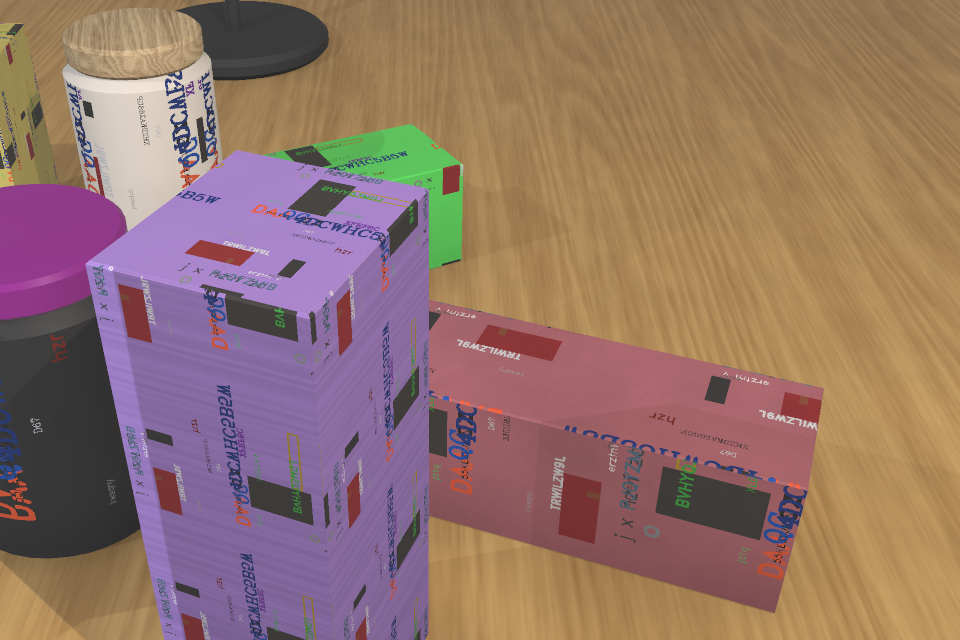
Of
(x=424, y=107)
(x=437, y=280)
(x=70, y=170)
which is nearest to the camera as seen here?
(x=437, y=280)

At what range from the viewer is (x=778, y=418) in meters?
0.436

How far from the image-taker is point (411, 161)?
0.627m

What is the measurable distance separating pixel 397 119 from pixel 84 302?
0.471 m

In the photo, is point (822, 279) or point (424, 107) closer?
point (822, 279)

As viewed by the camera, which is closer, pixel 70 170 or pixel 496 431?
pixel 496 431

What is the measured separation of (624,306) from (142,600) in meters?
0.316

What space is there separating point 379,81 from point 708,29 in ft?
1.112

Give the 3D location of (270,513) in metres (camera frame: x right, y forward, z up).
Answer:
(-0.059, 0.304, -0.055)

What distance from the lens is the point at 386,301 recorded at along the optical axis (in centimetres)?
30.4

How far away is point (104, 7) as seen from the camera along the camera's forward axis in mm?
1036

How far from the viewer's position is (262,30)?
943mm

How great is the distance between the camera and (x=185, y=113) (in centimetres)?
54.8

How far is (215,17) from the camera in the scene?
0.967 m

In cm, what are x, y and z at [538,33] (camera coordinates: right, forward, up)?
(5.5, 100.8, 26.9)

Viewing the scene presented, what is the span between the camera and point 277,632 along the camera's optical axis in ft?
1.094

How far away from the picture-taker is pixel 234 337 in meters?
0.272

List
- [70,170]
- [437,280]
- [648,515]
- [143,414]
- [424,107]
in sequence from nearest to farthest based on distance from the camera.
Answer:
[143,414] < [648,515] < [437,280] < [70,170] < [424,107]

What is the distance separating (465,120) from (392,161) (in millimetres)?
226

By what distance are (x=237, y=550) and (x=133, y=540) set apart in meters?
0.168

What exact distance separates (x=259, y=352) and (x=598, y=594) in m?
0.230

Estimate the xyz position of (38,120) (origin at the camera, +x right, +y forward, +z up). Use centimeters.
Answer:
(-26.3, 64.1, 11.9)

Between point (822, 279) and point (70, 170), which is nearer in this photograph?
point (822, 279)
